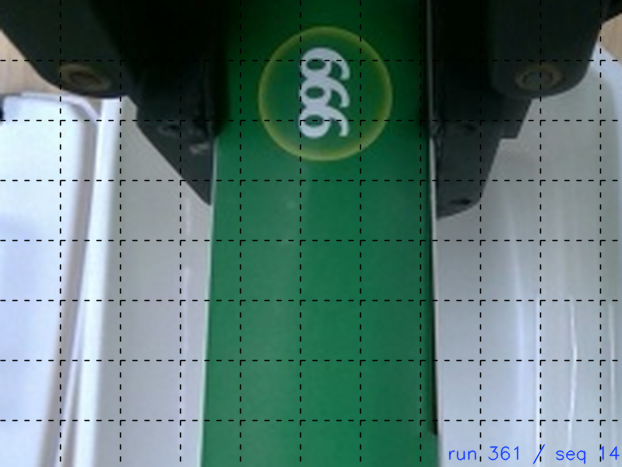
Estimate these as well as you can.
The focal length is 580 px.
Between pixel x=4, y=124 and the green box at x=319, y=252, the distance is thirty-two centimetres.
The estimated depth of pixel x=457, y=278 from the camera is thirty centimetres.
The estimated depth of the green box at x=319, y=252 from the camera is eight centimetres.
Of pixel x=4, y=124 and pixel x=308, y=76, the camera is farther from pixel x=4, y=124.
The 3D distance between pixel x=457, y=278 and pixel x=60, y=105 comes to twenty-four centimetres.
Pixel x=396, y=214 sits eight centimetres from the camera.
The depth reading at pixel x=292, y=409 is seven centimetres.
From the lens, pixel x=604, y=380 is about twenty-seven centimetres away.
